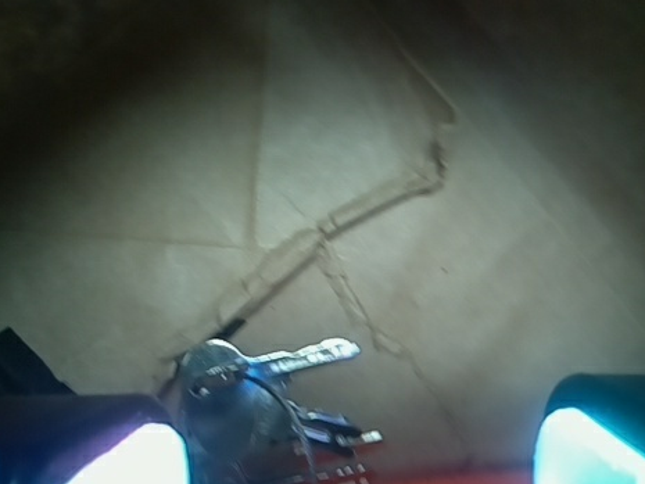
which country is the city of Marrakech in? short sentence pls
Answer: Marrakech is in Morocco.
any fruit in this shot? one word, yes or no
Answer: No
The spot at pixel (601,169) — depth? Reply in plain English.
Answer: The distance from the camera to the spot at pixel (601,169) is 12.8 centimeters.
So how far away from us is the spot at pixel (106,52) in this picture? Reply in plain English.
Answer: The spot at pixel (106,52) sits 13.6 centimeters from the camera.
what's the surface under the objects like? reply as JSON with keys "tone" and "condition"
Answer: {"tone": "pale", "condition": "cracked or creased"}
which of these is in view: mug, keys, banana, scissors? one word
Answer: Keys
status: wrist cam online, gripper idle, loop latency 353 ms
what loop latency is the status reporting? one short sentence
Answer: The loop latency is 353 ms.
Estimate the camera's range to the spot at pixel (434,154). Reply in plain English.
Answer: From where the picture was taken, the spot at pixel (434,154) is about 13.4 centimeters away.
